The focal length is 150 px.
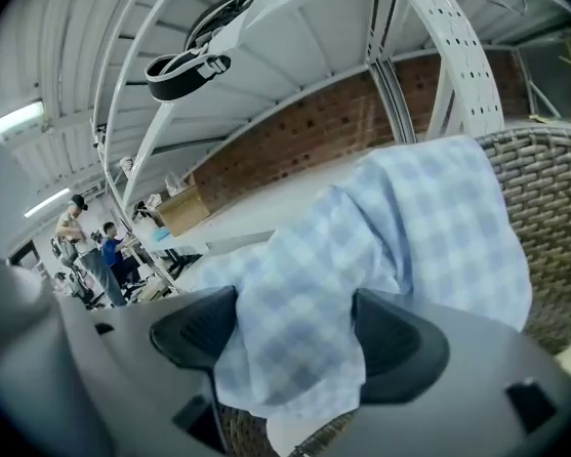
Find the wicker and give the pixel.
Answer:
[562,233]

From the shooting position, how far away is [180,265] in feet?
6.06

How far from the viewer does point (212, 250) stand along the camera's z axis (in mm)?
1623

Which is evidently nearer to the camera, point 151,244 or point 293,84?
point 293,84

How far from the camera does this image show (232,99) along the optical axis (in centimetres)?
45.8

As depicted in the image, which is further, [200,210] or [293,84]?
[200,210]

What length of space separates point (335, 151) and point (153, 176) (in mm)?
1145

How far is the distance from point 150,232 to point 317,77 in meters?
1.60

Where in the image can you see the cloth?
[409, 224]

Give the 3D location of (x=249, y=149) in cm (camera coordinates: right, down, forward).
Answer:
(-25.2, -54.3, 96.9)

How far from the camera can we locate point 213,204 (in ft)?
4.71

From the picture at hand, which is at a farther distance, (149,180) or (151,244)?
(151,244)

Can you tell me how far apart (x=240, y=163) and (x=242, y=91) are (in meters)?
0.66

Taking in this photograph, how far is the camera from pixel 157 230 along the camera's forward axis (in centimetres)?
100.1

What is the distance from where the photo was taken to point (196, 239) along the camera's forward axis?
581 mm

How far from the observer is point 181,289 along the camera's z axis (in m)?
1.22

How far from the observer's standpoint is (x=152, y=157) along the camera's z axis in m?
0.52

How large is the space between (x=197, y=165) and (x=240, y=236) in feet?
3.47

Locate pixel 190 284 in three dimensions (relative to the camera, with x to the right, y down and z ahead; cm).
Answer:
(-83.7, 50.1, 122.0)
